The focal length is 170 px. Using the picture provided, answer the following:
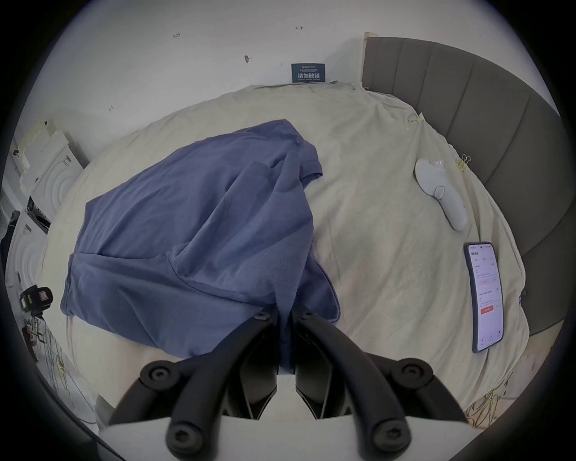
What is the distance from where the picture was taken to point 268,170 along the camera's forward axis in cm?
21.4

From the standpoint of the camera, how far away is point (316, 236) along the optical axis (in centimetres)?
19.3

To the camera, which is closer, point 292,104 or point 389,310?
point 389,310

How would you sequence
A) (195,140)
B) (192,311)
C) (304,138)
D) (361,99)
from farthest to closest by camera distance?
(361,99) > (195,140) > (304,138) > (192,311)

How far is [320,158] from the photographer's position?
254 millimetres

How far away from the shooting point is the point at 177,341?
5.70 inches

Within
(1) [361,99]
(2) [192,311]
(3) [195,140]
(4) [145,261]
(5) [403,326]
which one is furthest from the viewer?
(1) [361,99]

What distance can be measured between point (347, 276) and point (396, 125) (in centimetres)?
39.4

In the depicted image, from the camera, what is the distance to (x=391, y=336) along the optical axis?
0.430 feet

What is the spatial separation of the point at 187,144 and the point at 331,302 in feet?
1.484

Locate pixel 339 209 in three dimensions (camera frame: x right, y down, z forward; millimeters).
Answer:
(64, -27, 206)

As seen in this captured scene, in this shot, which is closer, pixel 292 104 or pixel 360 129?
pixel 360 129

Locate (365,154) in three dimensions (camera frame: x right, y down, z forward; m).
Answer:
(0.131, -0.129, 0.252)

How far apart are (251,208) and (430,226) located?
24.0cm

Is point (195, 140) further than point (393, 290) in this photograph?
Yes

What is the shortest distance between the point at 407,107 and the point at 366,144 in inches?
11.70

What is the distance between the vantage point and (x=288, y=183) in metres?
0.186

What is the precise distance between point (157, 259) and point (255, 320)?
0.195 meters

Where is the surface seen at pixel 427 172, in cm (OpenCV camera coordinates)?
(22.0, -9.3, 20.2)

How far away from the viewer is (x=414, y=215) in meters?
0.194

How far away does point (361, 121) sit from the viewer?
1.034ft

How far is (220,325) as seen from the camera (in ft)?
0.492

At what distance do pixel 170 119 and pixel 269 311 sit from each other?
0.880m
